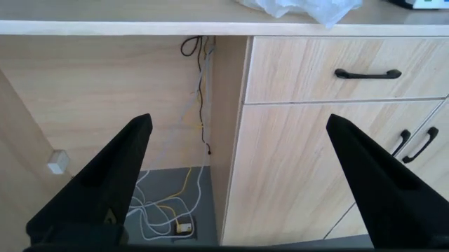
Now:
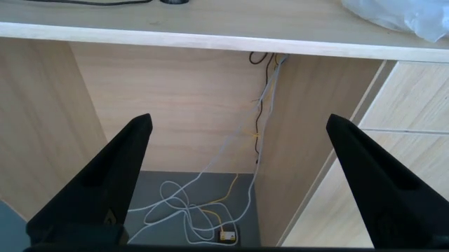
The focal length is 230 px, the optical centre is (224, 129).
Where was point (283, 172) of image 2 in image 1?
[220, 158]
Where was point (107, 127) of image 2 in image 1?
[48, 132]
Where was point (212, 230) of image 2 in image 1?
[168, 224]
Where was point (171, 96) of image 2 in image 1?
[110, 95]
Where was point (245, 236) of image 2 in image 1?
[201, 226]
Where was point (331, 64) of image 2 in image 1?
[231, 48]
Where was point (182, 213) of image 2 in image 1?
[139, 211]
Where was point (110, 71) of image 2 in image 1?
[39, 73]
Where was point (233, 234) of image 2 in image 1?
[189, 225]
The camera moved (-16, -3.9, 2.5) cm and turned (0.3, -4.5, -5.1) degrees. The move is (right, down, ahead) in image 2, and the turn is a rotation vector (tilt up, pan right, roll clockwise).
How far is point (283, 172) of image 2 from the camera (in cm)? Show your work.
In image 1: (220, 158)
Lens distortion: small
Corrected for the turn = (220, 158) rotated by (-0.3, 4.5, 5.1) degrees = (235, 160)
Parallax in x = 235 − 283 = -48 px
Pixels from centre = 235 − 224 = 11 px
Depth = (focal length × move right − pixels from centre × move ahead) ÷ parallax = (230 × (-16) − 11 × 2.5) ÷ (-48) = (-3680 − 27.5) ÷ (-48) = -3707.5 ÷ (-48) = 77.2 cm
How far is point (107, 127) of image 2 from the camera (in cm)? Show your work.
In image 1: (48, 132)
Lens distortion: small
Corrected for the turn = (48, 132) rotated by (-0.3, 4.5, 5.1) degrees = (75, 119)
Parallax in x = 75 − 107 = -32 px
Pixels from centre = 75 − 224 = -149 px
Depth = (focal length × move right − pixels from centre × move ahead) ÷ parallax = (230 × (-16) − (-149) × 2.5) ÷ (-32) = (-3680 − (-372.5)) ÷ (-32) = -3307.5 ÷ (-32) = 103.4 cm
